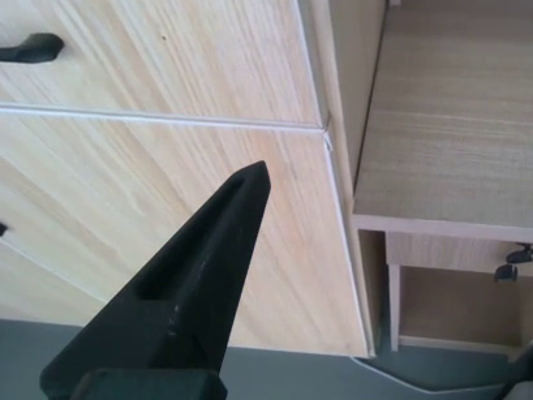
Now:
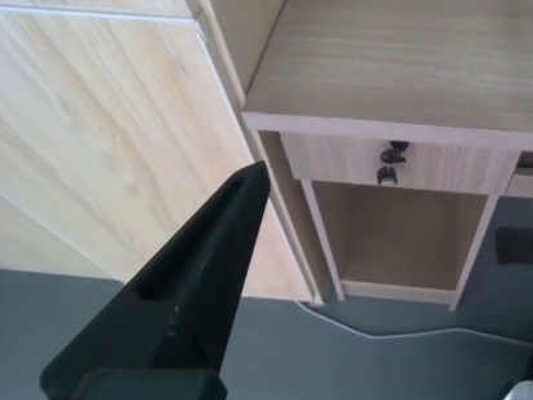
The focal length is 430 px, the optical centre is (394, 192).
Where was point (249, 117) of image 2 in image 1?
[358, 218]
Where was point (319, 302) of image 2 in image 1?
[372, 355]
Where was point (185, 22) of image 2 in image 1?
[312, 132]
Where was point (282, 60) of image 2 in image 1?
[387, 144]
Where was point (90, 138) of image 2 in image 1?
[162, 228]
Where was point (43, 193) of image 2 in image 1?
[95, 267]
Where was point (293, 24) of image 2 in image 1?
[392, 95]
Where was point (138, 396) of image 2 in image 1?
on the gripper
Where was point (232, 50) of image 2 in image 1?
[349, 148]
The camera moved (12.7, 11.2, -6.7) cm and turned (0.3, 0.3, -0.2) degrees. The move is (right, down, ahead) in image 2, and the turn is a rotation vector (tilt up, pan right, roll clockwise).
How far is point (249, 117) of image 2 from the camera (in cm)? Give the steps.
Same point in image 1: (358, 218)
Lens distortion: small
Corrected for the turn = (358, 218) rotated by (-0.3, -0.3, 0.2) degrees = (356, 220)
Disparity in x = 356 − 249 = 107 px
Pixels from centre = 356 − 394 = -38 px
Depth = (focal length × move right − pixels from centre × move ahead) ÷ disparity = (430 × 12.7 − (-38) × (-6.7)) ÷ 107 = (5461 − 254.6) ÷ 107 = 5206.4 ÷ 107 = 48.7 cm
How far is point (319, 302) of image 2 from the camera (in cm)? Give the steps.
Same point in image 1: (372, 355)
Lens distortion: small
Corrected for the turn = (372, 355) rotated by (-0.3, -0.3, 0.2) degrees = (369, 358)
Disparity in y = 358 − 302 = 56 px
Pixels from centre = 358 − 192 = 166 px
Depth = (focal length × move down − pixels from centre × move ahead) ÷ disparity = (430 × 11.2 − 166 × (-6.7)) ÷ 56 = (4816 − (-1112.2)) ÷ 56 = 5928.2 ÷ 56 = 105.9 cm
